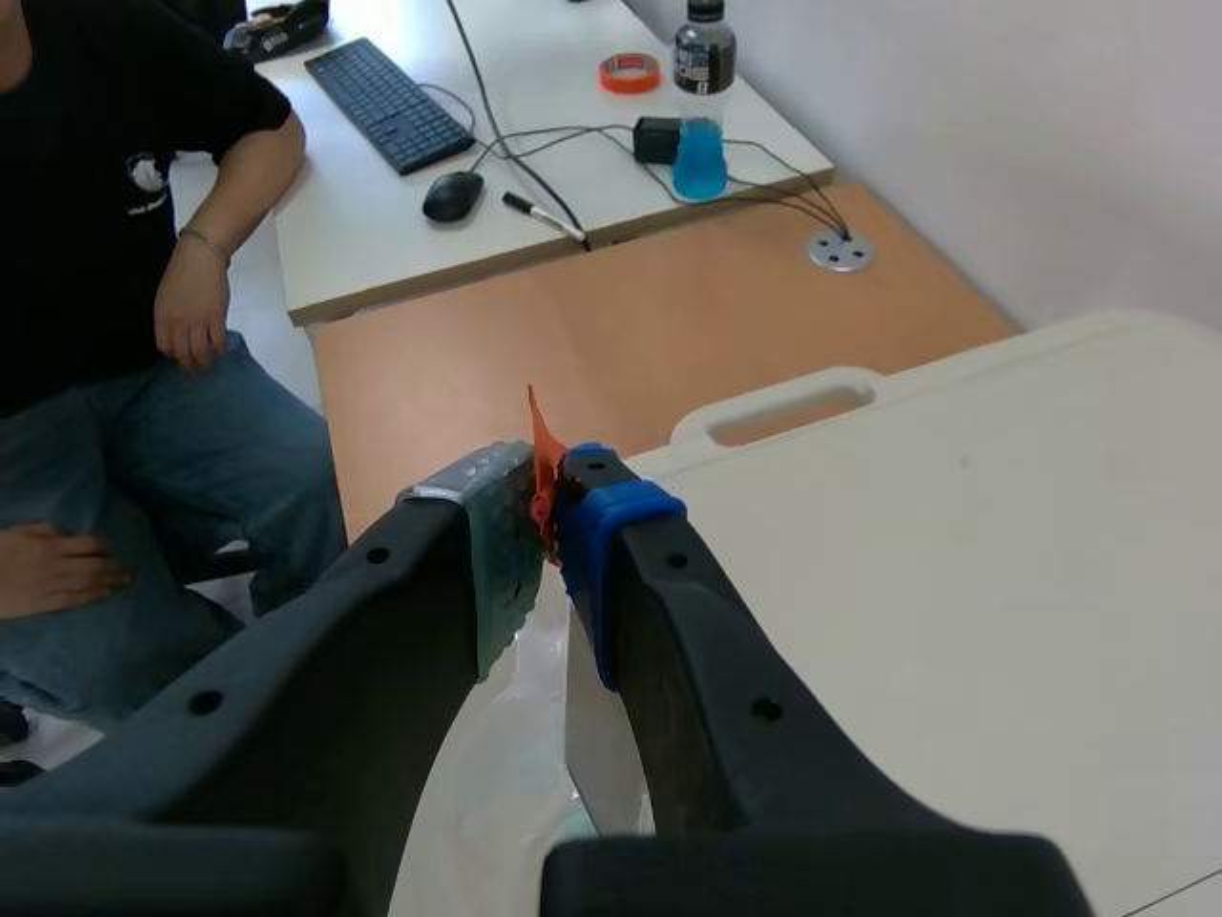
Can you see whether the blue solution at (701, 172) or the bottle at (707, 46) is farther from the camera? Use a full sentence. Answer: As for the blue solution at (701, 172) and the bottle at (707, 46), the farther away is the blue solution.
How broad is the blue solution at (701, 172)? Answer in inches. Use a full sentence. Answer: The width across the blue solution at (701, 172) works out to 2.3 inches.
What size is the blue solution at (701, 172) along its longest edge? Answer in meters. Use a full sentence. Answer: The longest visible dimension of the blue solution at (701, 172) is 0.091 meters.
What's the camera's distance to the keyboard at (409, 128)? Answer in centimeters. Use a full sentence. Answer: Seen from the camera, the keyboard at (409, 128) lies at a depth of 102.4 centimeters.
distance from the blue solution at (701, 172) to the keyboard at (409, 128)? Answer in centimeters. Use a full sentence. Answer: The estimated distance from the keyboard at (409, 128) to the blue solution at (701, 172) is 42.3 centimeters.
